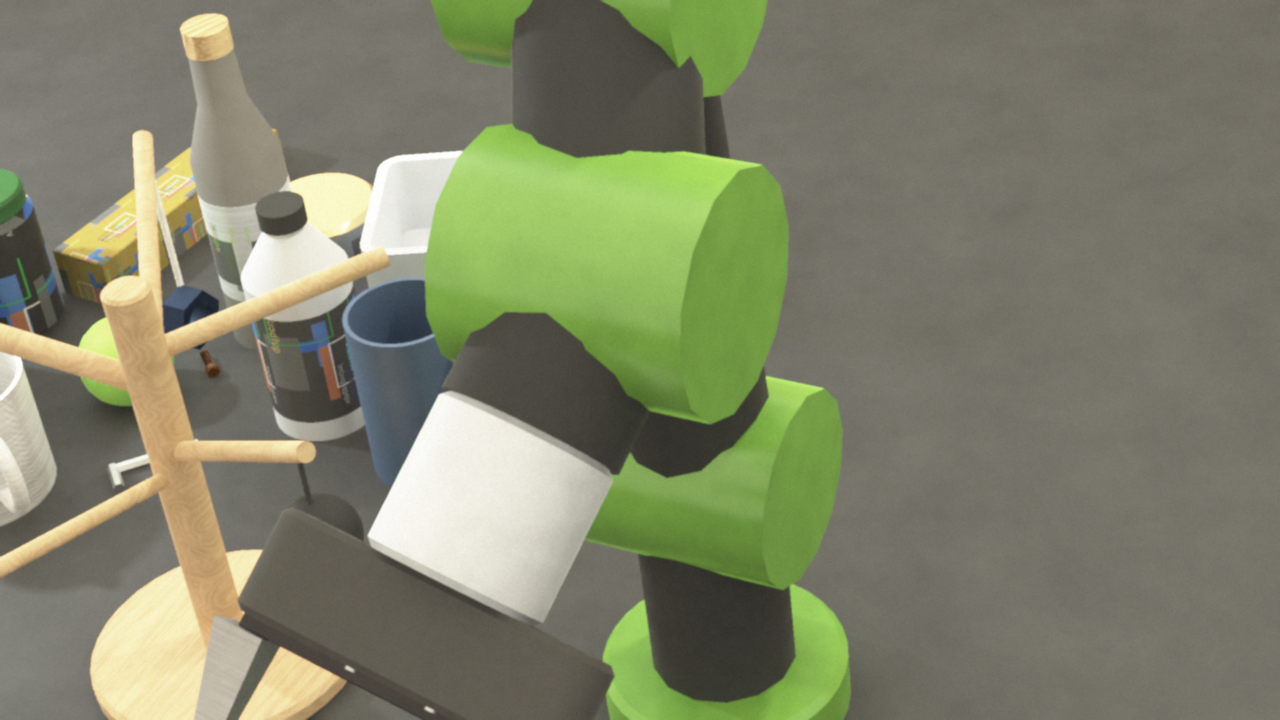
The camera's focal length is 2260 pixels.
Roughly how far is the bottle @ x=304, y=329 from the bolt @ x=209, y=364 in the actual scene, in m? Format: JSON Answer: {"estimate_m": 0.14}
Which sits in front relative to the camera, the bolt @ x=209, y=364 or pixel x=119, y=350? Format: JSON Answer: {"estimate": "pixel x=119, y=350"}
Please report the distance between the lens and the bottle @ x=304, y=329. Give it in m. Format: JSON Answer: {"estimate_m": 1.39}
How far is pixel x=360, y=282 from where the picture was taken, in m? Format: JSON Answer: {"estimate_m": 1.58}
What's the z-distance of pixel x=988, y=389 from the camera, in m? Format: JSON Answer: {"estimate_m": 1.41}
